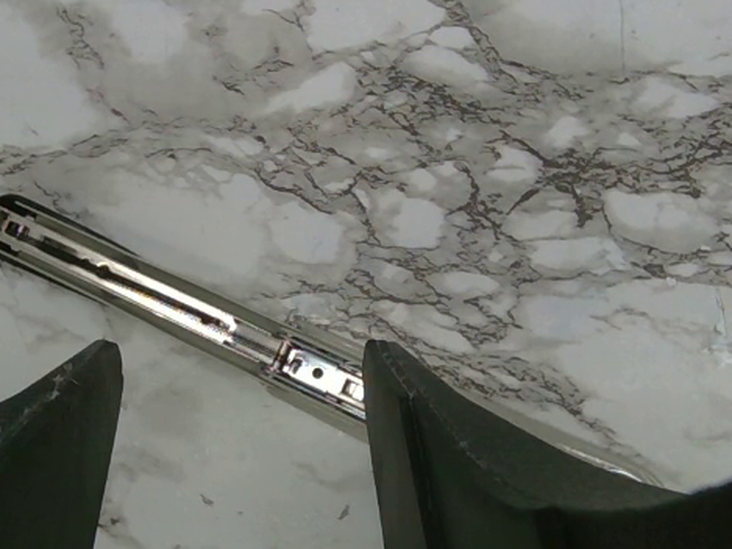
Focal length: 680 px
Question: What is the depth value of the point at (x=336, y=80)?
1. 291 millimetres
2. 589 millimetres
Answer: 1

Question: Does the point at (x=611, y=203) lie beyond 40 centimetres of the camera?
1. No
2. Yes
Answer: 1

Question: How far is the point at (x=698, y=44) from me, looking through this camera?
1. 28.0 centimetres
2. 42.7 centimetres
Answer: 1

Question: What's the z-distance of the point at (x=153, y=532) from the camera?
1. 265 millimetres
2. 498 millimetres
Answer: 1

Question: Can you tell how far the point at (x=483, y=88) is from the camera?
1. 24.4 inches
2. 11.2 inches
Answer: 2

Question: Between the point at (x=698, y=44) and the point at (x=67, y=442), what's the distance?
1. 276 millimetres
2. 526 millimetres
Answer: 1

